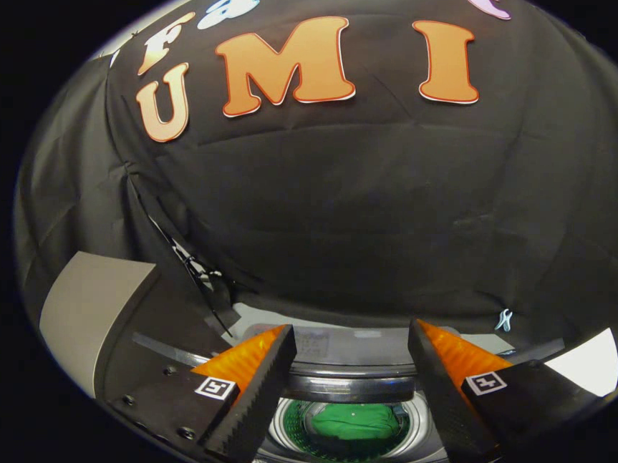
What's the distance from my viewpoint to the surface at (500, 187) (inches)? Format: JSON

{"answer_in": 19.3}

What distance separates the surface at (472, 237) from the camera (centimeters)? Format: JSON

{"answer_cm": 60.2}

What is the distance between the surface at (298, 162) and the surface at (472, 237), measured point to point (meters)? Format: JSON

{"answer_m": 0.611}

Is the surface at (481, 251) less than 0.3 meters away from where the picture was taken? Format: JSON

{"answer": false}

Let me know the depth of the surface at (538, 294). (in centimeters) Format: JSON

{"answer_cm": 54.5}

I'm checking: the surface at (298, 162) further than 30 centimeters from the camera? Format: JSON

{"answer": true}

